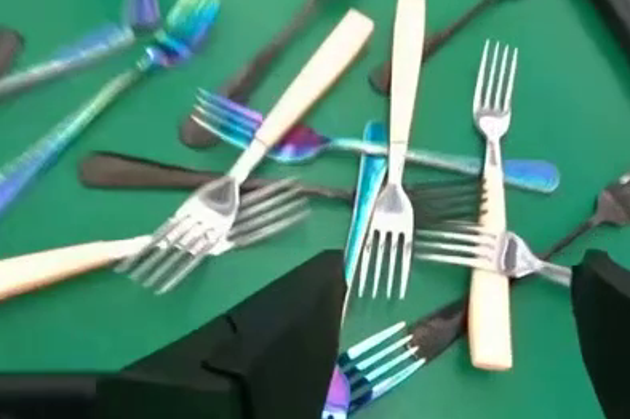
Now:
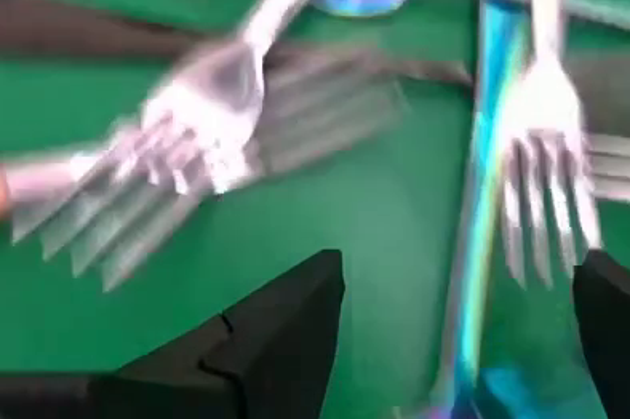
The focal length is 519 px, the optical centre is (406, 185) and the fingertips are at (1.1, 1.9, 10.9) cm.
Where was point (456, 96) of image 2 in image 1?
[346, 205]
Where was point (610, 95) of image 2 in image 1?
[430, 204]
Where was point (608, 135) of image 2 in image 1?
[427, 225]
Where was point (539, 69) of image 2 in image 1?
[389, 190]
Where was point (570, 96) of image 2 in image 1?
[406, 205]
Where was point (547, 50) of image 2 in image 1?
[394, 179]
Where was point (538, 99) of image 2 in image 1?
[388, 206]
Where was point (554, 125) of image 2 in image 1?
[396, 220]
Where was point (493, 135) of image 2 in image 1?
[360, 226]
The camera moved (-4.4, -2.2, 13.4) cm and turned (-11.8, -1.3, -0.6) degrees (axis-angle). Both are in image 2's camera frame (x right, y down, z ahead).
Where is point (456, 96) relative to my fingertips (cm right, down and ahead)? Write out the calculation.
Match in image 1: (346, 205)
Lens distortion: small
With the camera's turn undone = (346, 205) rotated by (11.8, 1.3, 0.6) degrees = (358, 97)
Parallax in x = 358 - 456 = -98 px
Pixels from centre = 358 - 406 = -48 px
Depth = (focal length * move right - pixels from centre * move ahead) / parallax = (519 * (-4.4) - (-48) * 13.4) / (-98) = (-2283.6 - (-643.2)) / (-98) = -1640.4 / (-98) = 16.7 cm
Right of the camera = (x - centre x) * depth / focal length = (456 - 406) * 16.7 / 519 = 1.6 cm
Down from the camera = (y - centre y) * depth / focal length = (96 - 185) * 16.7 / 519 = -2.9 cm
From the fingertips = (right, down, depth) - fingertips = (1.6, -2.9, 16.7) - (1.1, 1.9, 10.9) = (0.5, -4.8, 5.8) cm
Between the fingers? no
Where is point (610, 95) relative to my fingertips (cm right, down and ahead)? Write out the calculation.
Match in image 1: (430, 204)
Lens distortion: small
With the camera's turn undone = (430, 204) rotated by (11.8, 1.3, 0.6) degrees = (443, 97)
Parallax in x = 443 - 610 = -167 px
Pixels from centre = 443 - 406 = 37 px
Depth = (focal length * move right - pixels from centre * move ahead) / parallax = (519 * (-4.4) - 37 * 13.4) / (-167) = (-2283.6 - 495.8) / (-167) = -2779.4 / (-167) = 16.6 cm
Right of the camera = (x - centre x) * depth / focal length = (610 - 406) * 16.6 / 519 = 6.5 cm
Down from the camera = (y - centre y) * depth / focal length = (95 - 185) * 16.6 / 519 = -2.9 cm
From the fingertips = (right, down, depth) - fingertips = (6.5, -2.9, 16.6) - (1.1, 1.9, 10.9) = (5.4, -4.8, 5.7) cm
Between the fingers? no
